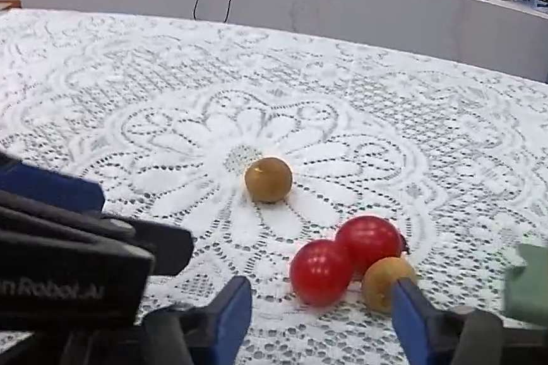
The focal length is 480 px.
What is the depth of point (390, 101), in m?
0.426
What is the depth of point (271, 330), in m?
0.209
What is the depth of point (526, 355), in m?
0.086
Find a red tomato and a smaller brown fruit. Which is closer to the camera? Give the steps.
Red tomato: pixel (321, 267), depth ~ 21.5 cm
Smaller brown fruit: pixel (268, 176), depth ~ 27.4 cm
Depths: 21.5 < 27.4
Closer to the camera: red tomato
